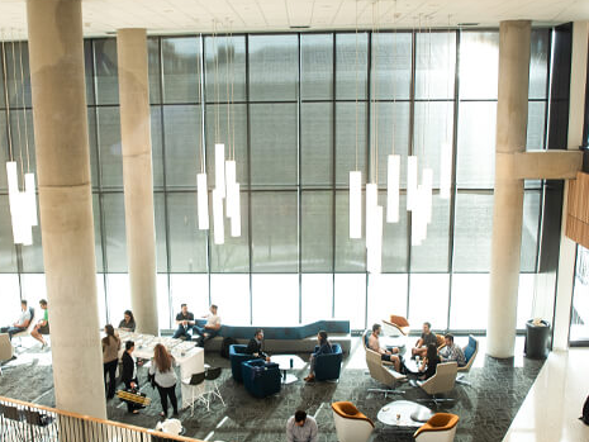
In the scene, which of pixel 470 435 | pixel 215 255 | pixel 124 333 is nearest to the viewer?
pixel 470 435

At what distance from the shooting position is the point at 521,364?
13018mm

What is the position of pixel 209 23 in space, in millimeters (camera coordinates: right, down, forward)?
(-1446, -3356, 11211)

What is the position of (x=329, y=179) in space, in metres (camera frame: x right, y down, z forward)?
(0.74, -0.88, 14.03)

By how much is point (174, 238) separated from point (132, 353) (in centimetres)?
347

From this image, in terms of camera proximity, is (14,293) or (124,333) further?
(14,293)

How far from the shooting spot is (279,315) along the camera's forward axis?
1509 cm

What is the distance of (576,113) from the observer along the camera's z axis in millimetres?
12861

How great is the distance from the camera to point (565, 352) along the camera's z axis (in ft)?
44.8

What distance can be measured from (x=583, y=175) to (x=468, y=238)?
8.89 ft

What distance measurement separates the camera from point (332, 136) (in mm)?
13866

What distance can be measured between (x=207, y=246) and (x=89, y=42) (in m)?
4.97

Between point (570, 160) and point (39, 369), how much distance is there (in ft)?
35.0

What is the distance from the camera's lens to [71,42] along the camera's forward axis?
8.14 metres

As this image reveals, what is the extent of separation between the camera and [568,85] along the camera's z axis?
13.0 meters

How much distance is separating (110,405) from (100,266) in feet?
14.3

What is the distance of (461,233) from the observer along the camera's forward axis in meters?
14.2

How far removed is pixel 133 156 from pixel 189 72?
235 centimetres

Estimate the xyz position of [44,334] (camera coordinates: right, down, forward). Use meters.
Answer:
(-5.34, 2.44, 13.85)

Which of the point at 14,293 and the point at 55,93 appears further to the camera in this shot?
the point at 14,293

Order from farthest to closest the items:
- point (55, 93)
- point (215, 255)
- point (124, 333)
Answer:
point (215, 255) → point (124, 333) → point (55, 93)

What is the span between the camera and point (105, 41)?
1367 cm

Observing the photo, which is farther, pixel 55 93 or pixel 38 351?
pixel 38 351
